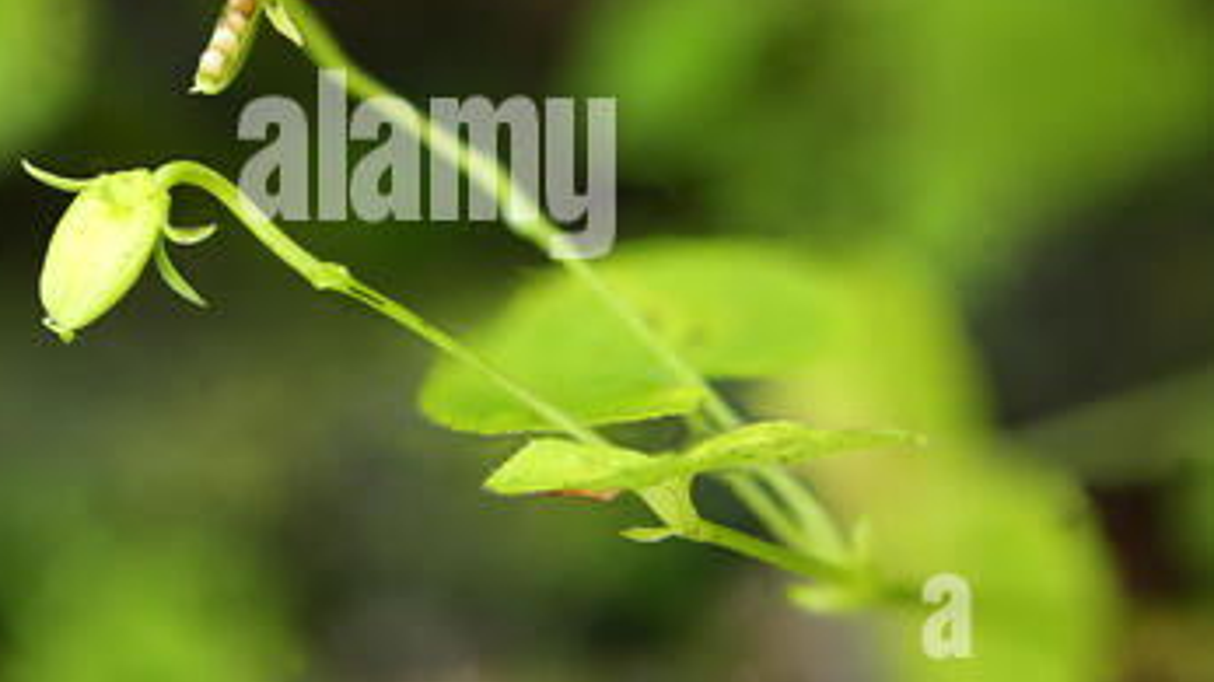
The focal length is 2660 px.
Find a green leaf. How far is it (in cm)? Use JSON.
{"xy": [613, 361], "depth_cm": 12.4}
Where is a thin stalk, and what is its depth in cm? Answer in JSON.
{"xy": [491, 372], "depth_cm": 10.9}
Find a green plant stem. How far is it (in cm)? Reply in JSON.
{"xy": [558, 246], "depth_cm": 11.5}
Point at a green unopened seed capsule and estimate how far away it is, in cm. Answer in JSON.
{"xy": [99, 250], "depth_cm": 10.4}
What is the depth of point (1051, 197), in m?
0.184
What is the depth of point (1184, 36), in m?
0.183
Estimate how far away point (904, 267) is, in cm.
18.1
